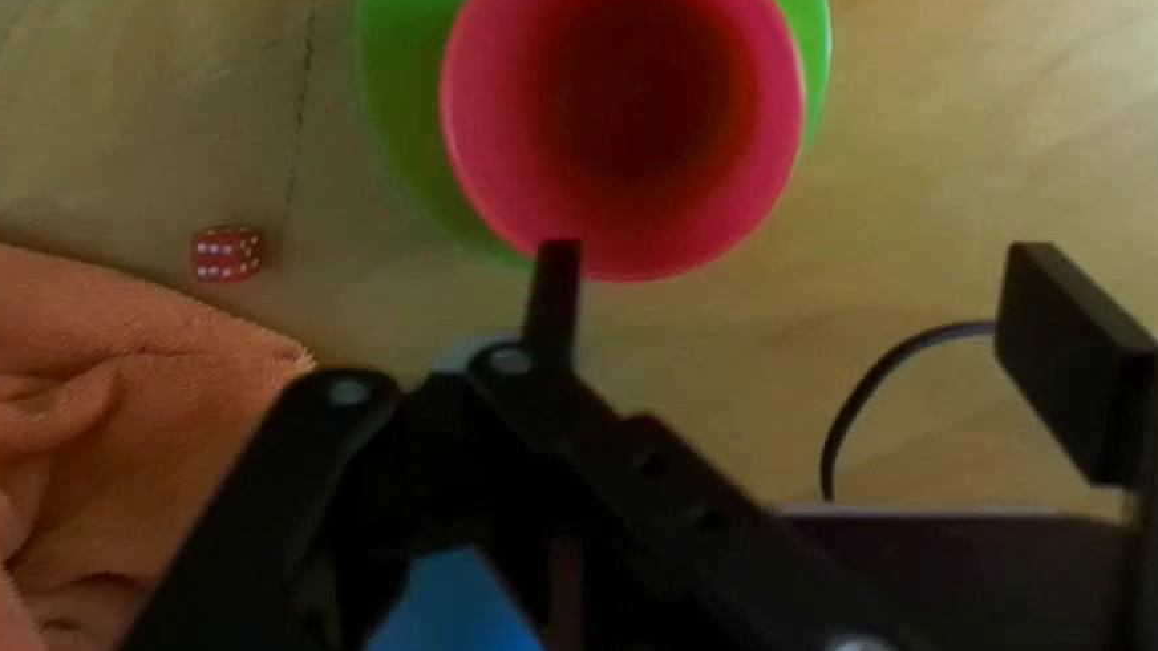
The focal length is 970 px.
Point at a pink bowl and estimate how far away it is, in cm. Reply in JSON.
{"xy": [622, 69], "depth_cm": 28.6}
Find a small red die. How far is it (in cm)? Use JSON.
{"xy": [226, 245], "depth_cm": 29.6}
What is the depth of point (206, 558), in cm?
8.7
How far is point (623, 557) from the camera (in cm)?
8.7
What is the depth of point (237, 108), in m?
0.304
